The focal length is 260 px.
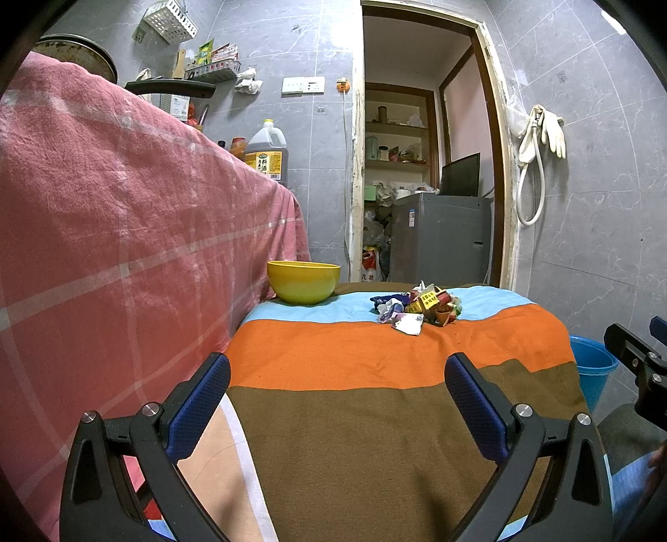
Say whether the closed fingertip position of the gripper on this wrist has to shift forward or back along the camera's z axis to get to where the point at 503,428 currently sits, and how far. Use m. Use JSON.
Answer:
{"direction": "back", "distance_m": 0.074}

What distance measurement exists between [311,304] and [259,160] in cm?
49.0

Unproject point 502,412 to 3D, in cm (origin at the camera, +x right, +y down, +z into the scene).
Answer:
(5.5, 4.3, 6.3)

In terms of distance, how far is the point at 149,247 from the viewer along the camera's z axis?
0.160 m

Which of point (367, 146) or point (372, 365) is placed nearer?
point (372, 365)

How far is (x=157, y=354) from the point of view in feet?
0.569

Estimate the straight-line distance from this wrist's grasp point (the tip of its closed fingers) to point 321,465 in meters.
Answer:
0.084

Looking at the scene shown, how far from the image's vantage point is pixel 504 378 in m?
0.197

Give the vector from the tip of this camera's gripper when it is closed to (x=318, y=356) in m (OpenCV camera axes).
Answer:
(-0.018, 0.046, 0.135)

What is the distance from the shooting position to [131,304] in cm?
14.0

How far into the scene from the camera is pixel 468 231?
1.296 meters

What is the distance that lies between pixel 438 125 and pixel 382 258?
4.553 ft

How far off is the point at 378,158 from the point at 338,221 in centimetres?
149.9

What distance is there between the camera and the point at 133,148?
4.85 inches

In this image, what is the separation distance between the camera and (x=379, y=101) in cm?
197.9

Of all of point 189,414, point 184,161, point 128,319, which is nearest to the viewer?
point 189,414

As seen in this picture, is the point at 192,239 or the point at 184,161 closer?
the point at 184,161

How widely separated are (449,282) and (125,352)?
145.5 cm

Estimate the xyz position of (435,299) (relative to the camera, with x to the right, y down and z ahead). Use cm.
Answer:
(14.0, 2.5, 34.0)

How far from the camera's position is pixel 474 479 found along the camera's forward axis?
0.344 ft

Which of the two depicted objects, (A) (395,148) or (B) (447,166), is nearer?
(B) (447,166)

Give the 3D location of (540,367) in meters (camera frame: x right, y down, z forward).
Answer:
(0.253, 0.106, 0.226)

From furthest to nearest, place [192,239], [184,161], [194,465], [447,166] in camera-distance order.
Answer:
[447,166], [192,239], [184,161], [194,465]

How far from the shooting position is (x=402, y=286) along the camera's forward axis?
0.560 meters

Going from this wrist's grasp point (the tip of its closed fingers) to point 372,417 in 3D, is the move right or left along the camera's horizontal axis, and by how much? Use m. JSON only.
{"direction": "right", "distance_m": 0.030}

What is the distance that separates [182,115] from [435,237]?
4.408 feet

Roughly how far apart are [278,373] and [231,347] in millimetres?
94
